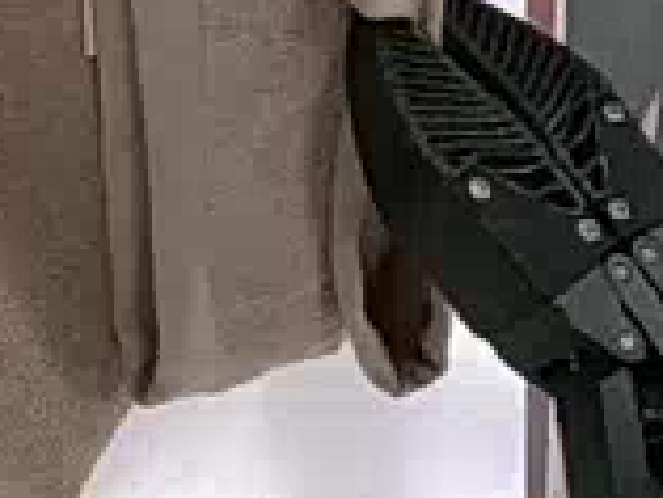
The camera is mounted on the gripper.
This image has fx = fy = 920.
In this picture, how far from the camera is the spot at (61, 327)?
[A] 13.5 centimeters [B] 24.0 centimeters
B

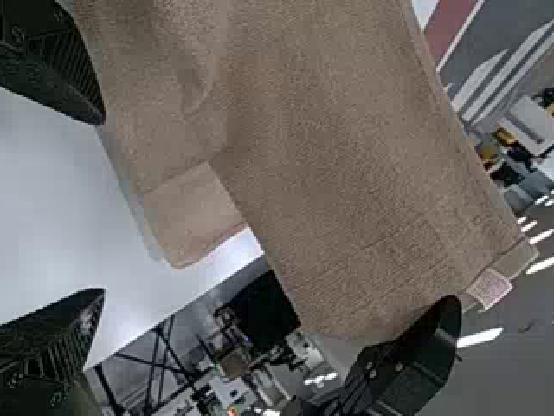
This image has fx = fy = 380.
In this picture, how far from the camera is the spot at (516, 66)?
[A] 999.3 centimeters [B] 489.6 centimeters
B

